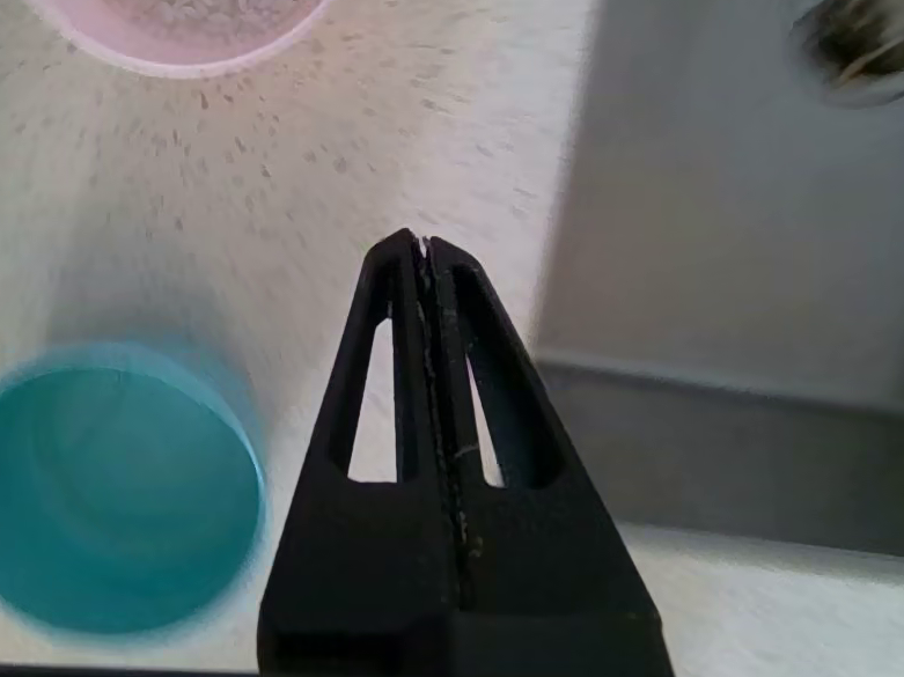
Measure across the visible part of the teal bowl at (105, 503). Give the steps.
Physical size ≈ 11.6 cm
Opposite edges: (35, 362), (169, 629)
Size in the image = √((169 - 35)² + (629 - 362)²) = 299 px
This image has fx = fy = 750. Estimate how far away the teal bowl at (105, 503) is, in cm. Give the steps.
Distance from the camera = focal length × physical size / size in the image = 750 × 11.6 / 299 = 29.1 cm
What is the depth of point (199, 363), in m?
0.313
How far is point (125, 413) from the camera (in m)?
0.308
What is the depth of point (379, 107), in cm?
29.4
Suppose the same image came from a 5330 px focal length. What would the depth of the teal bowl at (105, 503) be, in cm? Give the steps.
Distance from the camera = focal length × physical size / size in the image = 5330 × 11.6 / 299 = 206.8 cm
